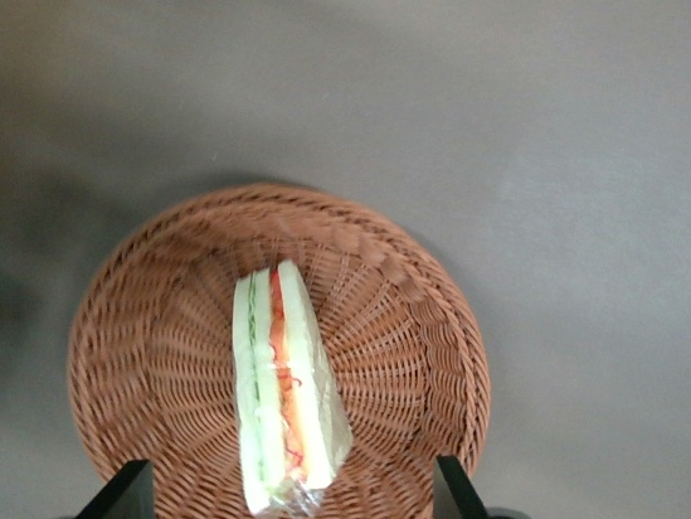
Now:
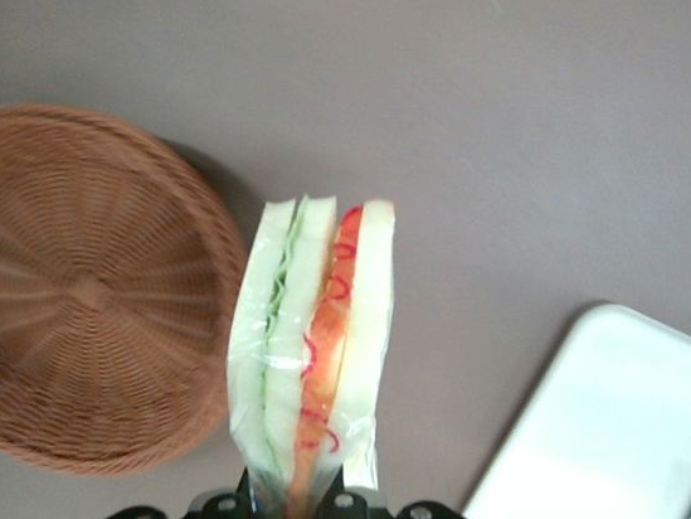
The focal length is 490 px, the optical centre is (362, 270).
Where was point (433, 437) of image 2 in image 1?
out of view
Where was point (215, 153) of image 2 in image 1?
[439, 237]
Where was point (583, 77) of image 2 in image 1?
out of view
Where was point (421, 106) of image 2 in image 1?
[671, 203]
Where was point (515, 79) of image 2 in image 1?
out of view
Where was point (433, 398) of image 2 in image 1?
[634, 506]
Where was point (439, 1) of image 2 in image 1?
out of view
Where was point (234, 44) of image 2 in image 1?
[477, 123]
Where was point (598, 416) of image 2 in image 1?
out of view
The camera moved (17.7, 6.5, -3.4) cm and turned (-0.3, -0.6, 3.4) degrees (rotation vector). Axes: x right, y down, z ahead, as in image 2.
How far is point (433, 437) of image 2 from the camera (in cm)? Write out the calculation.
Match in image 1: out of view, so can't triangulate
Estimated depth ≈ 44.1 cm
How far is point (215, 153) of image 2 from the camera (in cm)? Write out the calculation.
Match in image 1: (439, 237)
Lens distortion: small
Corrected for the turn = (439, 237) rotated by (0.3, 0.6, -3.4) degrees = (442, 230)
Shift in x = 442 - 215 = 227 px
Pixels from centre = 442 - 362 = 80 px
Depth = (focal length × move right - pixels from centre × move ahead) / shift = (490 × 17.7 - 80 × (-3.4)) / 227 = (8673 - (-272)) / 227 = 8945 / 227 = 39.4 cm
